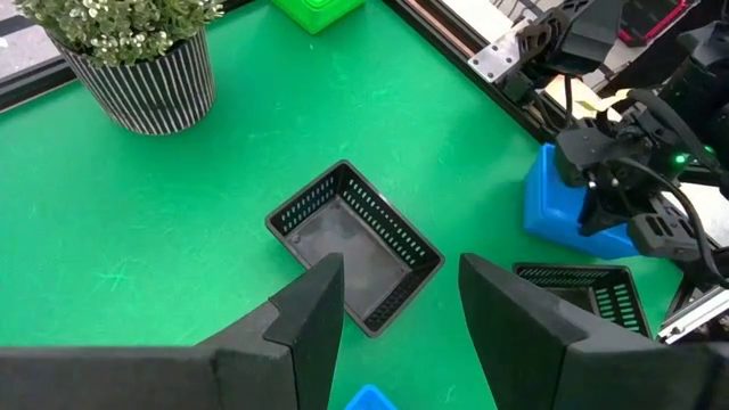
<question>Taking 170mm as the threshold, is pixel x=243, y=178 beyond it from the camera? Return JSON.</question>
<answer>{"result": true}</answer>
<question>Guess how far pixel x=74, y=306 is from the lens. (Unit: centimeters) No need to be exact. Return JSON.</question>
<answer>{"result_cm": 34}</answer>
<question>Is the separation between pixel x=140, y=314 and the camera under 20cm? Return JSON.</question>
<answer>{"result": false}</answer>
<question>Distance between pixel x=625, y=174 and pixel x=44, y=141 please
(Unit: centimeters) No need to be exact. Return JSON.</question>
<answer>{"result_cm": 58}</answer>
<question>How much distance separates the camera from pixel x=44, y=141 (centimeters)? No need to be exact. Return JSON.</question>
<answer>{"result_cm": 40}</answer>
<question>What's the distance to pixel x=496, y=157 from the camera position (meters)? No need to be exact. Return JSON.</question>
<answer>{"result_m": 0.52}</answer>
